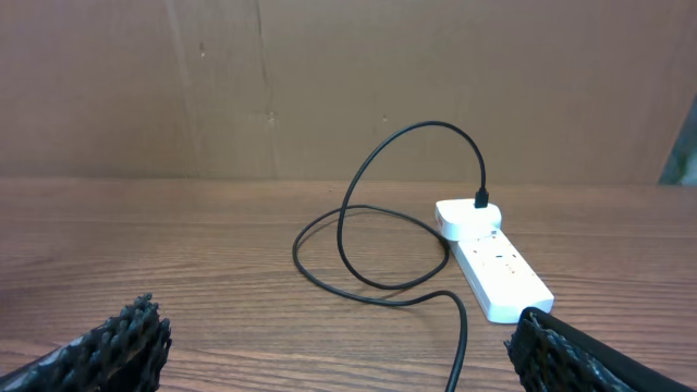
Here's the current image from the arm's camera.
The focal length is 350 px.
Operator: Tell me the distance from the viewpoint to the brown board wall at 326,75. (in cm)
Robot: Looks like 56.5cm.
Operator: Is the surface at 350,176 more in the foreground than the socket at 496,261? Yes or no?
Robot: No.
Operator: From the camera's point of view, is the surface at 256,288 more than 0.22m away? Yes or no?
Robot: Yes.
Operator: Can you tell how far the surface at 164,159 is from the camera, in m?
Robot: Somewhere near 0.653m.
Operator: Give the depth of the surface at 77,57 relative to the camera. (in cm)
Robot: Roughly 58.5cm from the viewpoint.
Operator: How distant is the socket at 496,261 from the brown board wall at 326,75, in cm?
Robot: It's about 37.6cm.
